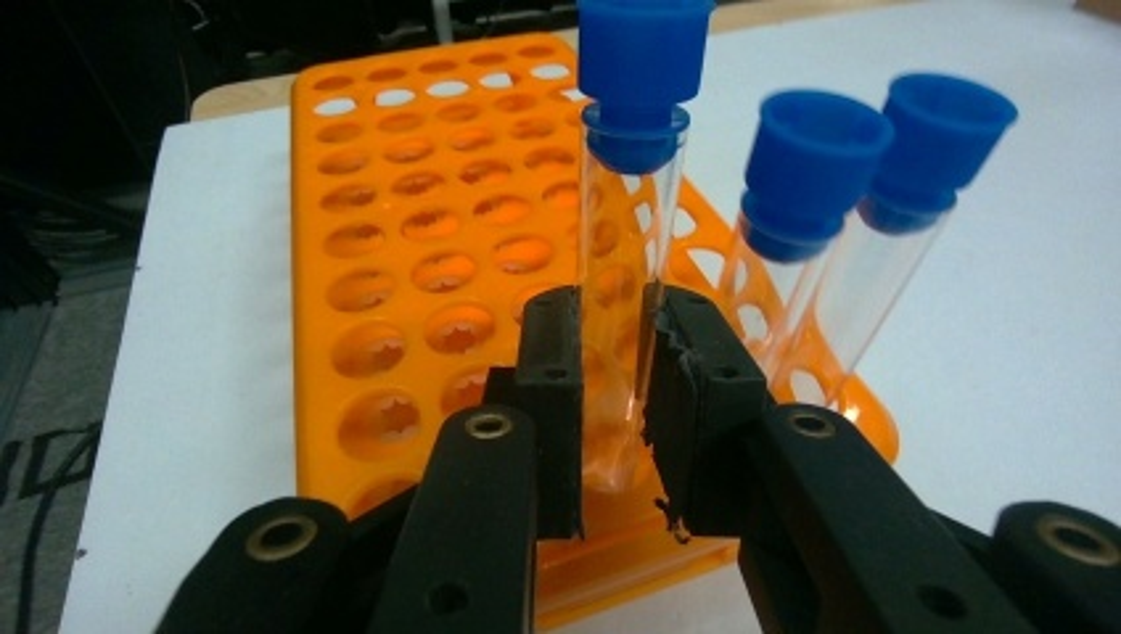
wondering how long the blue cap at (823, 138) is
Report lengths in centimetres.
2.2 cm

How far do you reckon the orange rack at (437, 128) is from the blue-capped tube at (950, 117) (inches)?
6.9 in

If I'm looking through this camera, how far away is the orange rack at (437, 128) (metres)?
0.215 m

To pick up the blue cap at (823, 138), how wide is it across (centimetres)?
1.4 cm

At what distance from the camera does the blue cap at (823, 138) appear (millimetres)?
73 mm

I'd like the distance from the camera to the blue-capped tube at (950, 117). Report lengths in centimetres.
8.0 cm

